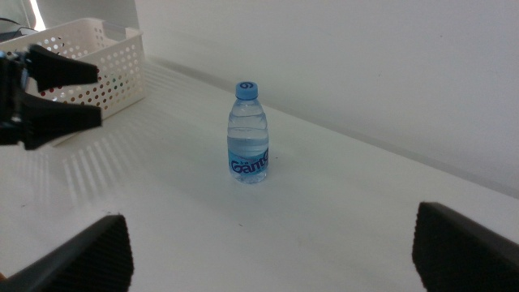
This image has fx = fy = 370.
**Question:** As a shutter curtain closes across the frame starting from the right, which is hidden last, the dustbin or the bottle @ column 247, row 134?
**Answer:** the dustbin

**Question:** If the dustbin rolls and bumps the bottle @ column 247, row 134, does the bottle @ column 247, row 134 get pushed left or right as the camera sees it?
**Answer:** right

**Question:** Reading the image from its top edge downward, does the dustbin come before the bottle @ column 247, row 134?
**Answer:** yes

